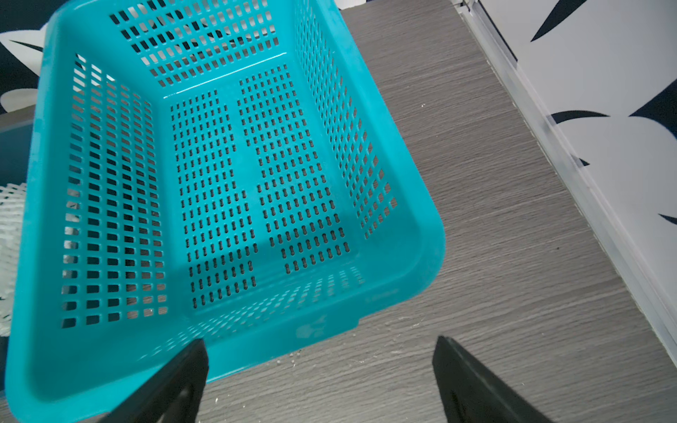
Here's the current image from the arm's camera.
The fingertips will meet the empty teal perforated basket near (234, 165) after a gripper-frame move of 0.112 metres to the left, 0.010 metres up and 0.211 metres forward.
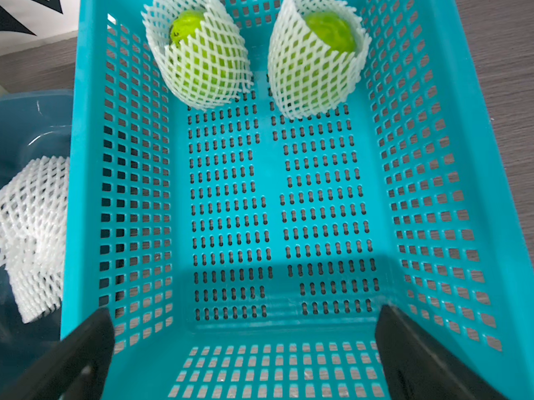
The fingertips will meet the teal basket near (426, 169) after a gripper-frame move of 0.116 metres to the right, 0.001 metres up and 0.102 metres forward.
